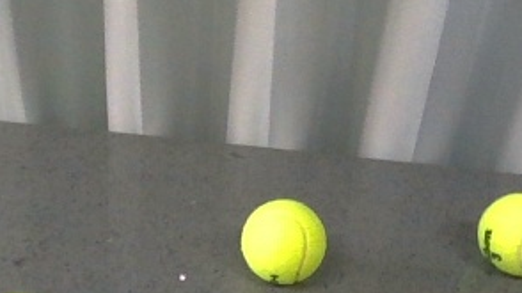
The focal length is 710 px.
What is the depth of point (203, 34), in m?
0.727
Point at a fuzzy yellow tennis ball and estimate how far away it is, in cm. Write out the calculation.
Location: (284, 231)
Opposite edges: (240, 241), (325, 241)
Span in the image = 325 - 240 = 85 px
Physical span ≈ 6.6 cm
Distance from the camera = focal length · physical span / span in the image = 710 · 6.6 / 85 = 55.1 cm
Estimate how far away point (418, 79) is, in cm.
70.6
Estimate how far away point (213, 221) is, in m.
0.643
